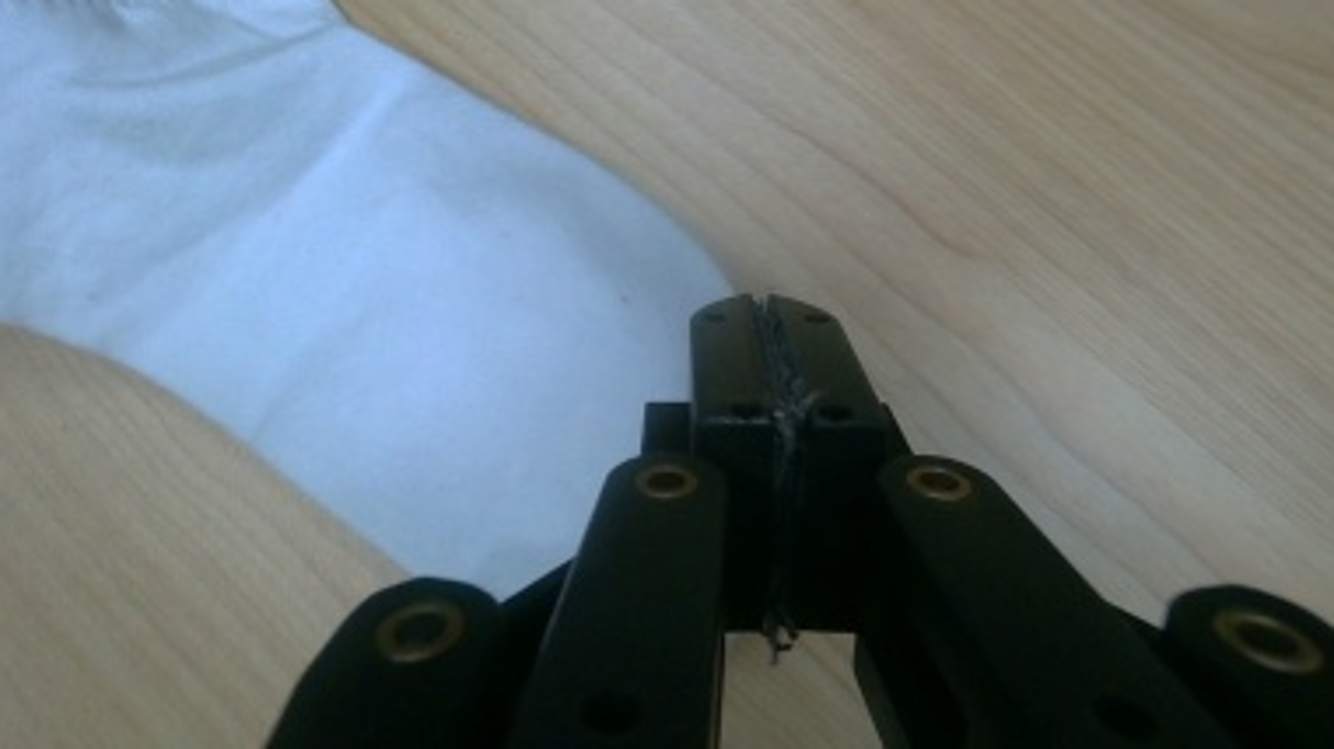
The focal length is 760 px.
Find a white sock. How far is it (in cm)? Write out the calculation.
Location: (246, 208)
Edges: (179, 389), (376, 42)
Span in the image = sqrt((376 - 179)**2 + (389 - 42)**2) = 399 px
Physical span ~ 8.5 cm
Distance = focal length * physical span / span in the image = 760 * 8.5 / 399 = 16.2 cm
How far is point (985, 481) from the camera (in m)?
0.07
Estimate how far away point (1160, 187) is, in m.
0.17
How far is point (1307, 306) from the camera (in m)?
0.16
